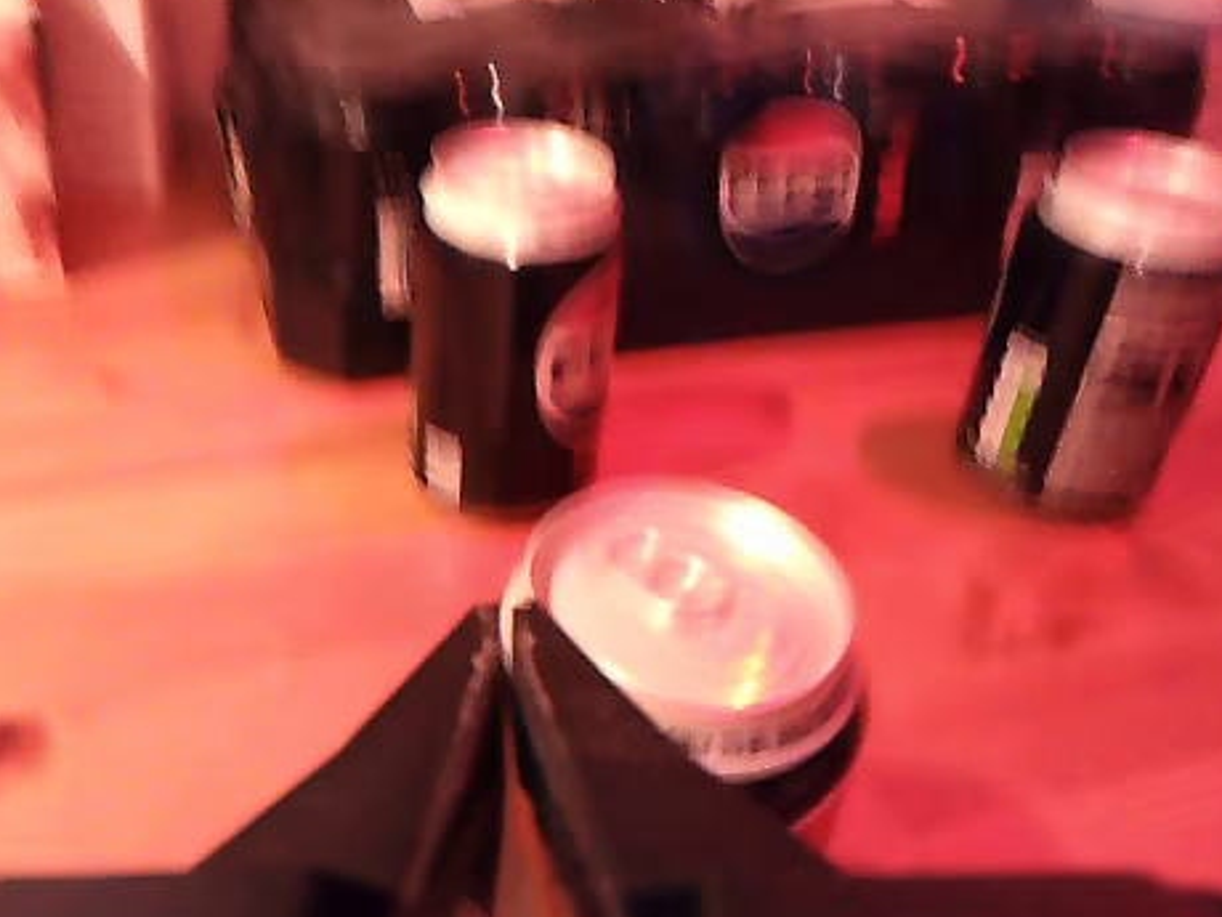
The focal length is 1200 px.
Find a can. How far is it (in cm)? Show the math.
Pixel: (1127, 264)
Edge pixels: (1030, 498), (1178, 140)
Apparent span = √((1178 - 1030)² + (498 - 140)²) = 387 px
Real span ≈ 12.4 cm
Depth = focal length × real span / apparent span = 1200 × 12.4 / 387 = 38.4 cm
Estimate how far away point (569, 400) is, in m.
0.368
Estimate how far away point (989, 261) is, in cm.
50.5
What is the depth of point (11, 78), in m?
0.470
